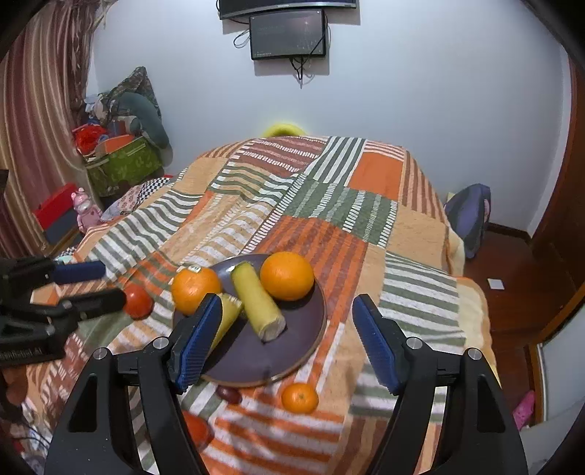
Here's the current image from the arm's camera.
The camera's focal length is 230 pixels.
how far is it the surface at (x=425, y=93) to the surface at (x=463, y=251)
Report lengths in centimeters. Spell it out. one hundred centimetres
Is the camera closer to the surface at (x=425, y=93) than to the surface at (x=370, y=156)? no
how far is it the surface at (x=333, y=120) to the surface at (x=105, y=207)
Report lengths in centimeters. Spell it out. one hundred sixty-nine centimetres
Judging by depth only, is the surface at (x=333, y=120) nearer to the viewer than the surface at (x=463, y=251)? no
Camera-to-surface at (x=245, y=218) range, in centimeters? Spell it out. thirty-nine centimetres
Quick one: the surface at (x=105, y=207) or the surface at (x=266, y=409), which is farther out from the camera? the surface at (x=105, y=207)
Find the real distance, not the image one, between the surface at (x=266, y=409) and the surface at (x=245, y=218). Report lengths in centimeters. Spell it out. thirty centimetres
